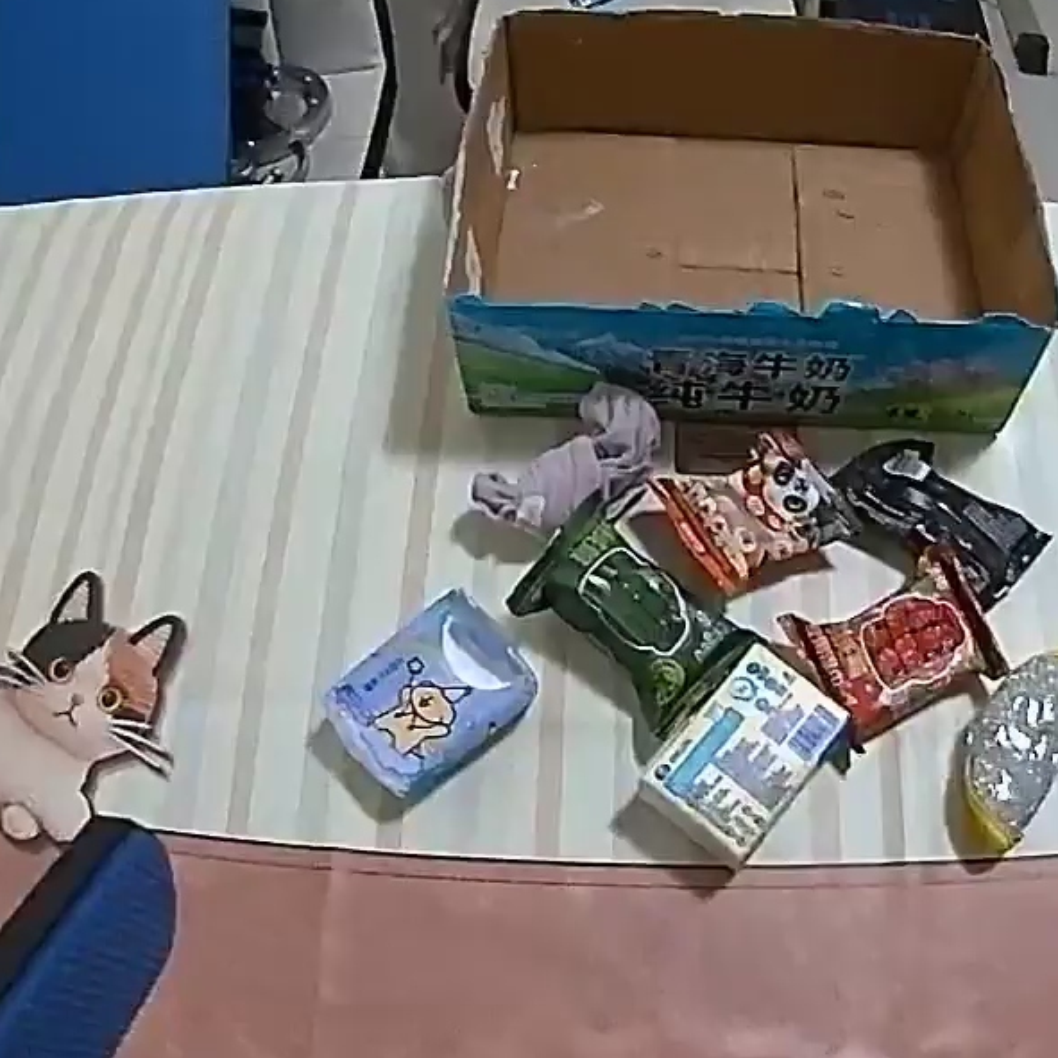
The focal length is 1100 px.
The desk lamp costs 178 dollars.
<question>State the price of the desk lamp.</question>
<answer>The desk lamp costs 178 dollars.</answer>
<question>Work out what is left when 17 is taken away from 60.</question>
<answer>43 is left</answer>
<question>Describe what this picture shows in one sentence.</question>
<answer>An open box stands on a striped table surface behind several colourful packets, a small white carton and a crumpled pale purple item, with a cat figure at the left.</answer>
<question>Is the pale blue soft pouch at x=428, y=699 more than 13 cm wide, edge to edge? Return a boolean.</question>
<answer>False</answer>
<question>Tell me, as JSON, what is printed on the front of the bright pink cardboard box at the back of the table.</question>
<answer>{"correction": "The front of the cardboard box is blue and green, not bright pink.", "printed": "Large dark Chinese characters over a landscape of mountains and grass"}</answer>
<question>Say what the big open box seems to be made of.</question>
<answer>It seems to be made of cardboard.</answer>
